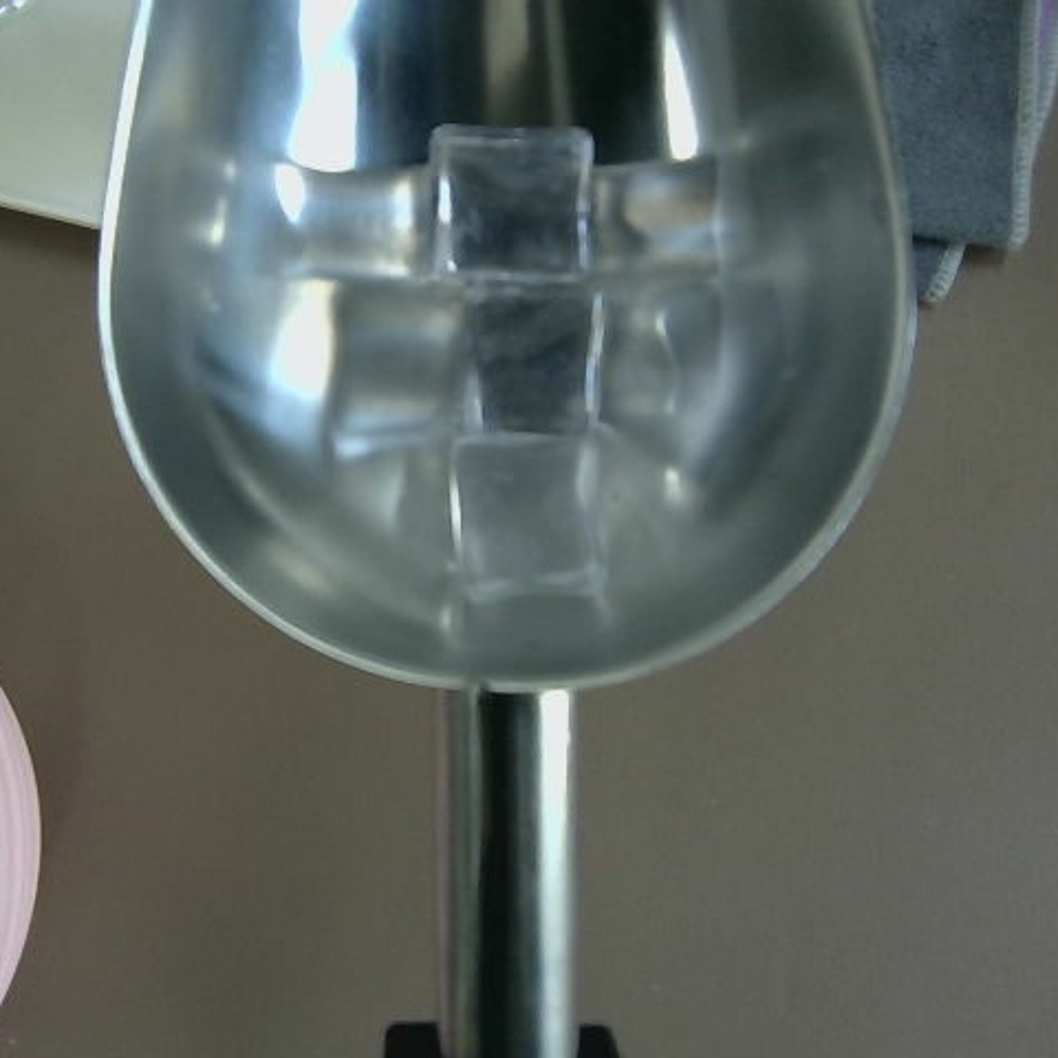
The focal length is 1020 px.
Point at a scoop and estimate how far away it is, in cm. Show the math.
Position in the image: (508, 307)
Edge pixels: (177, 529), (840, 529)
Size in pixels = 840 - 177 = 663 px
Physical size: about 7.6 cm
Distance = focal length * physical size / size in pixels = 1020 * 7.6 / 663 = 11.7 cm
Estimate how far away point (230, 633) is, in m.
0.349
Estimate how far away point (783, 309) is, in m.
0.123
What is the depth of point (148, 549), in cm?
35.6
